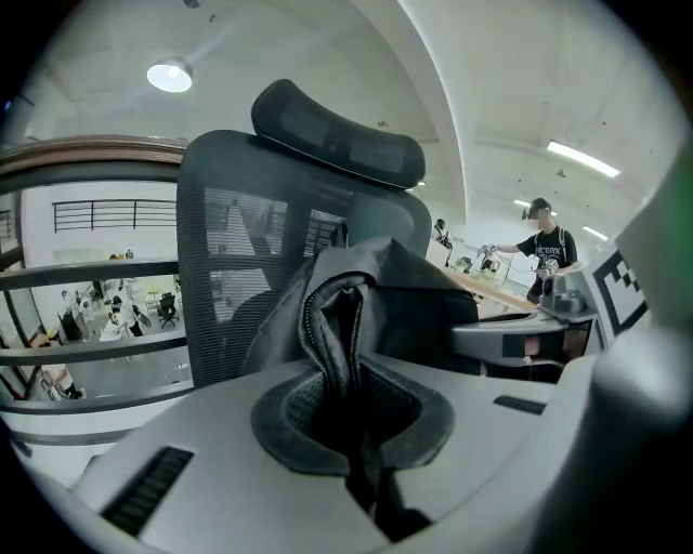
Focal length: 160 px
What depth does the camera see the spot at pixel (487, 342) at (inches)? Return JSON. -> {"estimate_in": 3.7}
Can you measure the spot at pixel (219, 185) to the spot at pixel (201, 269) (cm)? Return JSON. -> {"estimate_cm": 12.5}
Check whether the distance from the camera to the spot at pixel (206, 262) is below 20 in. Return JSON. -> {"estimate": true}
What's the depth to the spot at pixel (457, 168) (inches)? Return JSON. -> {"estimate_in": 71.8}
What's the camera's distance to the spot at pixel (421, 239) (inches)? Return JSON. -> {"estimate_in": 15.2}
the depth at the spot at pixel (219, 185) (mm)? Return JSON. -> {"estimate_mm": 188}
